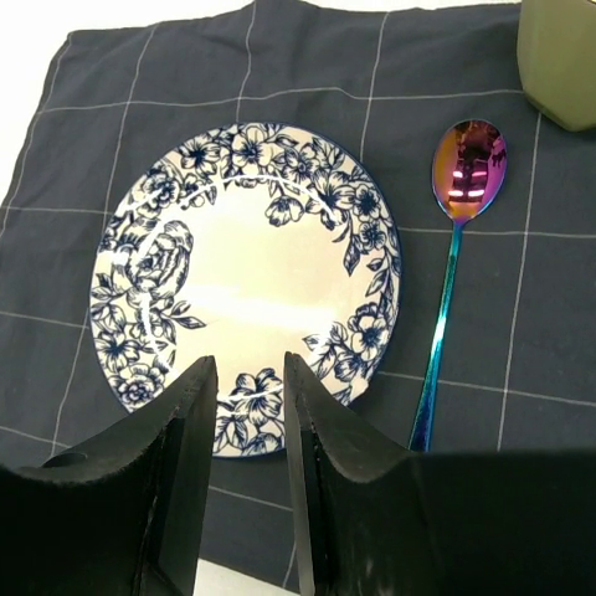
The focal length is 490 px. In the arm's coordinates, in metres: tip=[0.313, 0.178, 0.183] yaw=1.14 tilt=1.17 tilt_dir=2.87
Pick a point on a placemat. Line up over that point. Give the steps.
Placemat: pixel (555, 328)
Going straight down, the gripper lands at: (355, 398)
Offset right in the picture ≈ 0.107 m
Offset up in the picture ≈ 0.030 m
Picture right, in the arm's axes = (cos(yaw), sin(yaw)) = (cos(1.14), sin(1.14)) = (0.418, 0.909)
Picture up, in the arm's axes = (-sin(yaw), cos(yaw)) = (-0.909, 0.418)
Move = offset right × picture right + offset up × picture up = 0.107 × (0.418, 0.909) + 0.030 × (-0.909, 0.418) = (0.017, 0.110) m
Target = tip + move = (0.313, 0.178) + (0.017, 0.110) = (0.330, 0.288) m
Length of the move = √(0.017² + 0.110²) = 0.111 m
Lined up already (within 0.02 m)? 0.111 ≥ 0.02, so no
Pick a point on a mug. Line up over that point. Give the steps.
Mug: pixel (589, 52)
Going straight down, the gripper lands at: (355, 398)
Offset right in the picture ≈ 0.123 m
Offset up in the picture ≈ 0.128 m
Picture right, in the arm's axes = (cos(yaw), sin(yaw)) = (cos(1.14), sin(1.14)) = (0.418, 0.909)
Picture up, in the arm's axes = (-sin(yaw), cos(yaw)) = (-0.909, 0.418)
Move = offset right × picture right + offset up × picture up = 0.123 × (0.418, 0.909) + 0.128 × (-0.909, 0.418) = (-0.065, 0.165) m
Target = tip + move = (0.313, 0.178) + (-0.065, 0.165) = (0.248, 0.343) m
Length of the move = √((-0.065)² + 0.165²) = 0.177 m
Lined up already (within 0.02 m)? 0.177 ≥ 0.02, so no
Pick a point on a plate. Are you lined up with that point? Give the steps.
Plate: pixel (248, 251)
Going straight down, the gripper lands at: (355, 398)
Offset right in the picture ≈ -0.063 m
Offset up in the picture ≈ 0.096 m
Picture right, in the arm's axes = (cos(yaw), sin(yaw)) = (cos(1.14), sin(1.14)) = (0.418, 0.909)
Picture up, in the arm's axes = (-sin(yaw), cos(yaw)) = (-0.909, 0.418)
Move = offset right × picture right + offset up × picture up = -0.063 × (0.418, 0.909) + 0.096 × (-0.909, 0.418) = (-0.114, -0.017) m
Target = tip + move = (0.313, 0.178) + (-0.114, -0.017) = (0.199, 0.161) m
Length of the move = √((-0.114)² + (-0.017)²) = 0.115 m
Lined up (within 0.02 m)? 0.115 ≥ 0.02, so no
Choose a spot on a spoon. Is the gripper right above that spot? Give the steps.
Spoon: pixel (469, 162)
Going straight down, the gripper lands at: (355, 398)
Offset right in the picture ≈ 0.076 m
Offset up in the picture ≈ 0.122 m
Picture right, in the arm's axes = (cos(yaw), sin(yaw)) = (cos(1.14), sin(1.14)) = (0.418, 0.909)
Picture up, in the arm's axes = (-sin(yaw), cos(yaw)) = (-0.909, 0.418)
Move = offset right × picture right + offset up × picture up = 0.076 × (0.418, 0.909) + 0.122 × (-0.909, 0.418) = (-0.079, 0.120) m
Target = tip + move = (0.313, 0.178) + (-0.079, 0.120) = (0.234, 0.298) m
Length of the move = √((-0.079)² + 0.120²) = 0.144 m
Lined up (within 0.02 m)? 0.144 ≥ 0.02, so no
